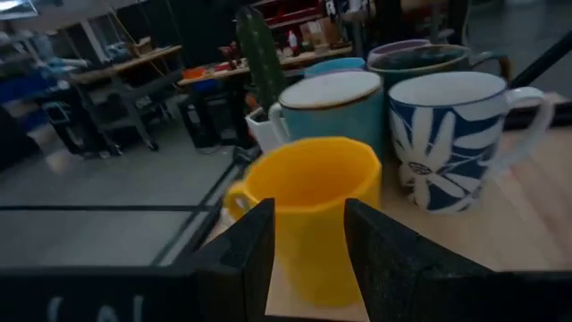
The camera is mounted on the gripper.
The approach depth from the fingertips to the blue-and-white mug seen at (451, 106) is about 10.2 cm.
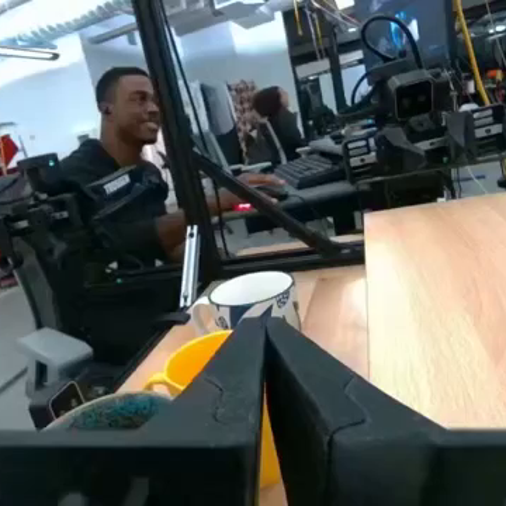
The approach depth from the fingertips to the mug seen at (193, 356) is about 23.1 cm.
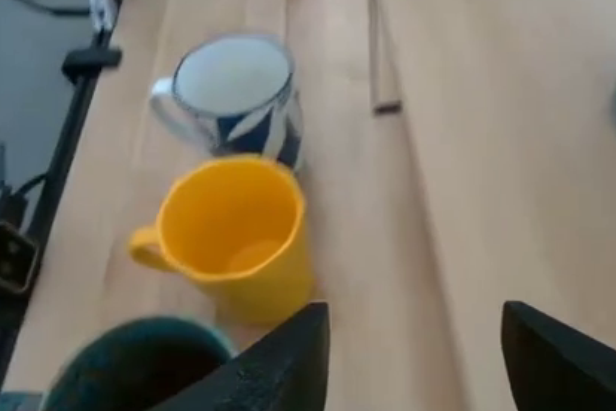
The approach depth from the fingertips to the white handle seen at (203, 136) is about 25.6 cm.
